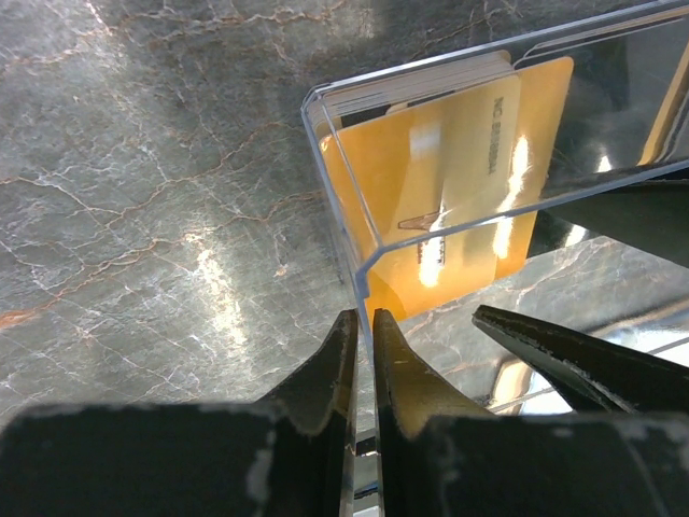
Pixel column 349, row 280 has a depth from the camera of eighteen centimetres.
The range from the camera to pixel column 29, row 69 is ten centimetres.
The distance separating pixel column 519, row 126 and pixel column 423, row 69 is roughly three centimetres.
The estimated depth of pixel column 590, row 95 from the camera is fourteen centimetres.
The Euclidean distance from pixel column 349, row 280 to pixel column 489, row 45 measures ten centimetres.
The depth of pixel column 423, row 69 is twelve centimetres.
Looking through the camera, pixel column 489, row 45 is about twelve centimetres away.
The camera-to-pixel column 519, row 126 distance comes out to thirteen centimetres.
